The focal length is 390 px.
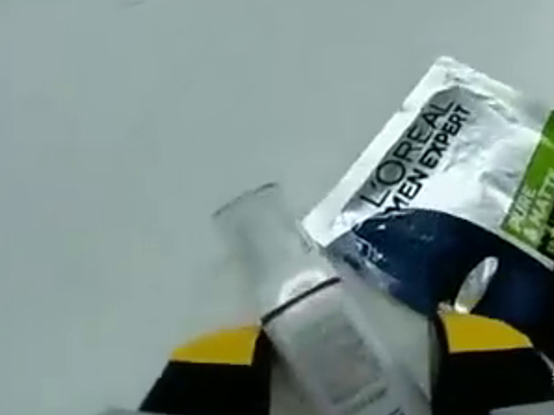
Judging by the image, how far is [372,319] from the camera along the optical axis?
131 mm

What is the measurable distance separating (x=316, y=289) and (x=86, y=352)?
0.102 meters

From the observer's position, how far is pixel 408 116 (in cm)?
16.4

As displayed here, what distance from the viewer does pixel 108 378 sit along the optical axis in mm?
134

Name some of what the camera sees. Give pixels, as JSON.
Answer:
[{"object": "small clear bottle", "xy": [337, 345]}]

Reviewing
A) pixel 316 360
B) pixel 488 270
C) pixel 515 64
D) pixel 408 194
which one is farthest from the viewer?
pixel 515 64

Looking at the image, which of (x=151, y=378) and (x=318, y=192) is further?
(x=318, y=192)

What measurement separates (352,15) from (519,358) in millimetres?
195

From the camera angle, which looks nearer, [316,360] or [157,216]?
[316,360]

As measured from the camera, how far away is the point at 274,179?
0.530 feet

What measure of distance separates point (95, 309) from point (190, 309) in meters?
0.043

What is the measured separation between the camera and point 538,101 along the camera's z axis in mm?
158

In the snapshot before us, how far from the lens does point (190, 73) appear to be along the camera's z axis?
19.7 centimetres

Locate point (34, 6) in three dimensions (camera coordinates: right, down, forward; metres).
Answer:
(-0.233, -0.164, 0.274)

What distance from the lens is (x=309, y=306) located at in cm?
10.5

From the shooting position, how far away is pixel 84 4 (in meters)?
0.255

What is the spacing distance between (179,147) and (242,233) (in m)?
0.053

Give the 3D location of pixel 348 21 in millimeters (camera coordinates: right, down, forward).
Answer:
(38, -104, 200)
